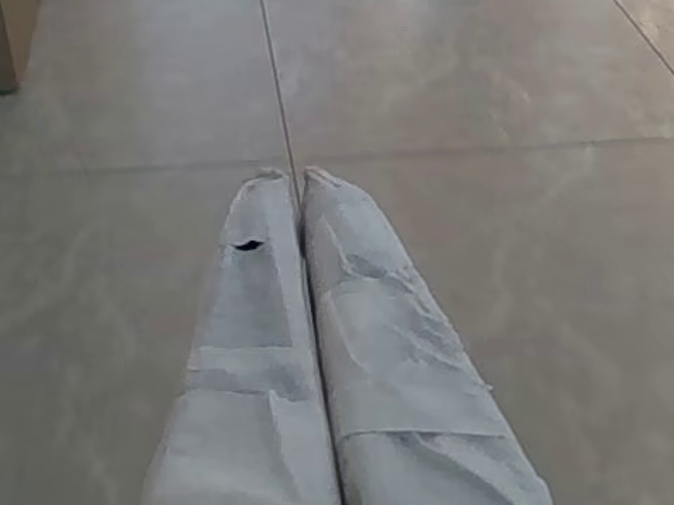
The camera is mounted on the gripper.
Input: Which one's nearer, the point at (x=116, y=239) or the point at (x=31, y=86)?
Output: point at (x=116, y=239)
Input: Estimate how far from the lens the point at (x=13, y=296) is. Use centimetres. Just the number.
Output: 105.6
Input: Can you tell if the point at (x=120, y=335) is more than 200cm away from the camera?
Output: No.
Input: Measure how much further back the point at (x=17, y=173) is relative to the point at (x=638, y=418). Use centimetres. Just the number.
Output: 24.7
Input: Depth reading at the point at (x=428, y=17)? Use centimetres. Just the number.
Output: 161.6
